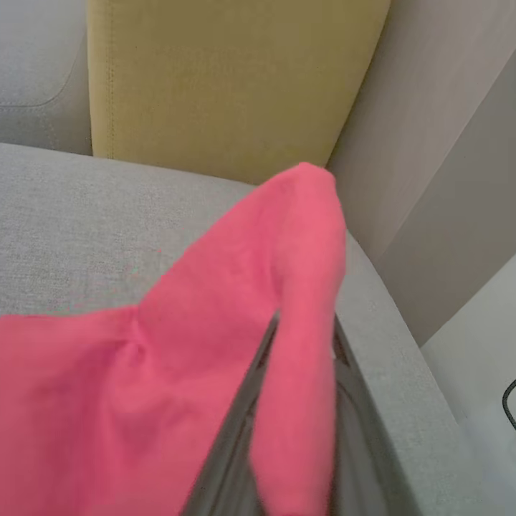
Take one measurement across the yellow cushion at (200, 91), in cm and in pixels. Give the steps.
Real span: about 30.7 cm
Endpoints: (89, 91), (357, 91)
Span in the image = 357 - 89 = 268 px
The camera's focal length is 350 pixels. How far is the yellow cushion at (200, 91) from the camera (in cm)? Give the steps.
Depth = focal length * real span / span in the image = 350 * 30.7 / 268 = 40.1 cm
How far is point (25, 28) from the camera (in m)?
0.52
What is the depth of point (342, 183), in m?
0.50
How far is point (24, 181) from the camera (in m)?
0.27
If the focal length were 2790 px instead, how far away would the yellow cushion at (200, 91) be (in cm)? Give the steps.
Depth = focal length * real span / span in the image = 2790 * 30.7 / 268 = 319.6 cm
